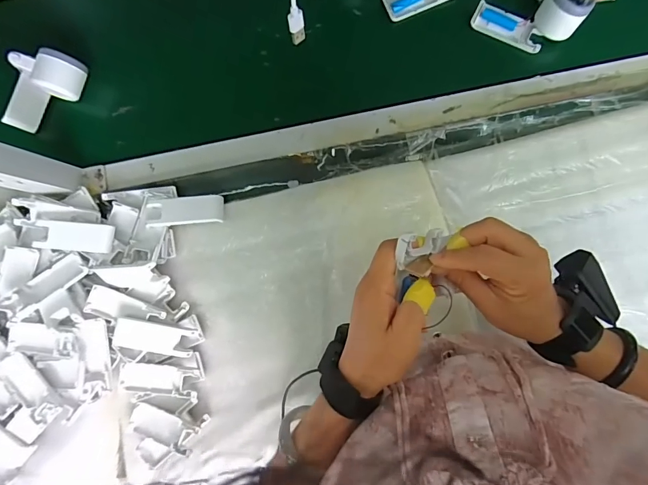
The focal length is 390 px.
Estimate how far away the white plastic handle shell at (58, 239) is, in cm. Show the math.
Opposite edges: (14, 224), (115, 231)
Physical size ≈ 13.9 cm
Size in the image = √((115 − 14)² + (231 − 224)²) = 101 px
Distance from the camera = focal length × physical size ÷ size in the image = 390 × 13.9 ÷ 101 = 53.7 cm
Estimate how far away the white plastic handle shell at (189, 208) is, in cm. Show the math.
Opposite edges: (145, 214), (224, 207)
Physical size ≈ 11.1 cm
Size in the image = √((224 − 145)² + (214 − 207)²) = 79 px
Distance from the camera = focal length × physical size ÷ size in the image = 390 × 11.1 ÷ 79 = 54.8 cm
